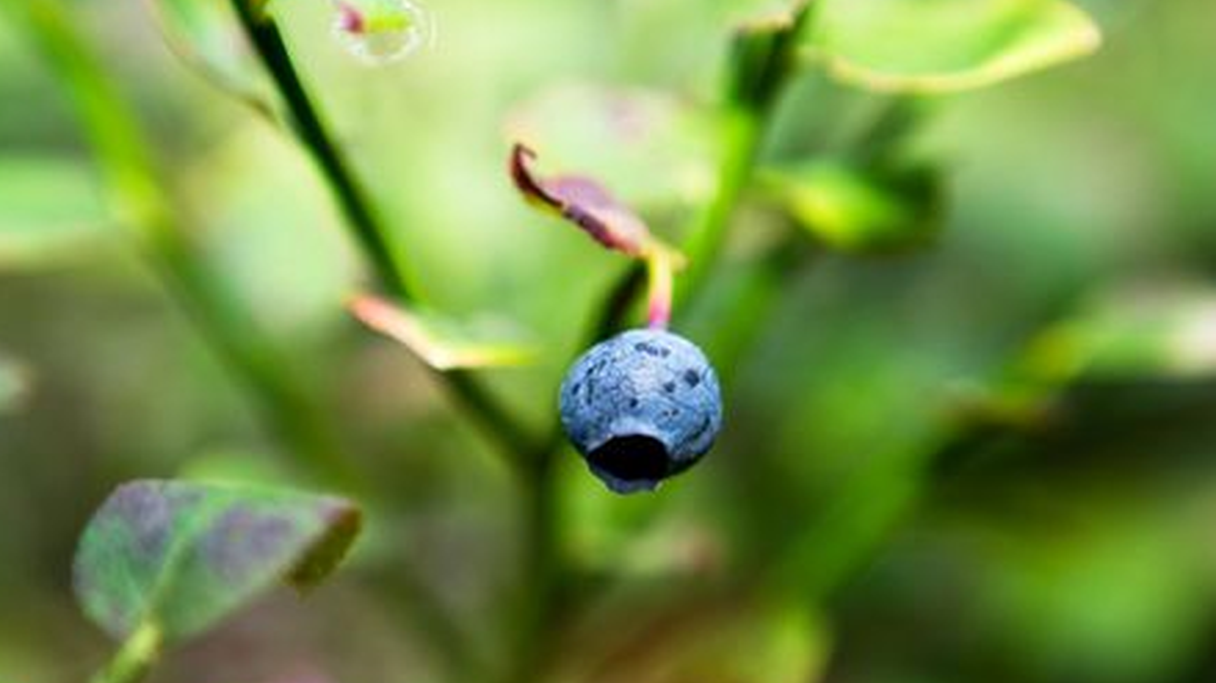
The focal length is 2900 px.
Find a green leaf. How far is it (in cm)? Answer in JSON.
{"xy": [943, 37], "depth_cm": 15.7}
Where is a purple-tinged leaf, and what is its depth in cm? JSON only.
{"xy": [203, 551], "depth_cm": 13.8}
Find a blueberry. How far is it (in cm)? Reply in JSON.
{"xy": [642, 407], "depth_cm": 12.9}
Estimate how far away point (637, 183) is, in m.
0.16
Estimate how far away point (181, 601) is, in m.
0.14
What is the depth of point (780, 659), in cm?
18.7
